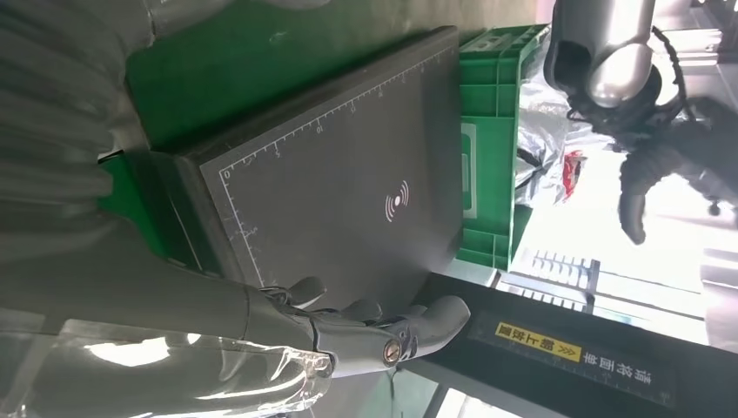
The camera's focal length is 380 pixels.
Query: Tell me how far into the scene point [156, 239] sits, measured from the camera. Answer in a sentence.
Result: It's about 271 mm away.
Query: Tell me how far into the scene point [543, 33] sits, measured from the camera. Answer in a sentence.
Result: It's about 612 mm away.
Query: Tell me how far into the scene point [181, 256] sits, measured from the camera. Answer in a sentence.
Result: It's about 271 mm away.
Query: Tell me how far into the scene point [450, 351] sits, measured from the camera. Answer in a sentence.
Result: It's about 414 mm away.
